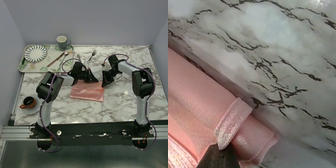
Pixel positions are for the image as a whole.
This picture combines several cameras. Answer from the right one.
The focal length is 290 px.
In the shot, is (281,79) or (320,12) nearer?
(320,12)

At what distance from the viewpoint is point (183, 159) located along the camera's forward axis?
162 mm

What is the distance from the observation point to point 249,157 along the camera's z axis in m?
0.124

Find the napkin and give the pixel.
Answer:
(173, 102)

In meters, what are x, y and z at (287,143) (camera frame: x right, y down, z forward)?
(0.016, 0.027, 0.127)

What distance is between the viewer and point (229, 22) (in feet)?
0.355

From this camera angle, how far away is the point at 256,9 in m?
0.100

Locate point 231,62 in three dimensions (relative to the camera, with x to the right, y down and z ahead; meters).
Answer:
(-0.008, -0.009, 0.118)

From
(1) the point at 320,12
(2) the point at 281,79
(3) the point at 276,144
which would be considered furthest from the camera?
(3) the point at 276,144

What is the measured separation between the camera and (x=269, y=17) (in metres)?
0.099

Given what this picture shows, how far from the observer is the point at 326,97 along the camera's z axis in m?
0.105

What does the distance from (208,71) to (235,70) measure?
1.5 cm

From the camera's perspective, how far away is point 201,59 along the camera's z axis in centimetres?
12.6

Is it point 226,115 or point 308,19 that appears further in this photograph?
point 226,115

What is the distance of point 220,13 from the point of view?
108 millimetres

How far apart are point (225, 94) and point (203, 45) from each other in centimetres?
2.3

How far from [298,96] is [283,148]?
3.2 cm

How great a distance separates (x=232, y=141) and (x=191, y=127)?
0.023 meters
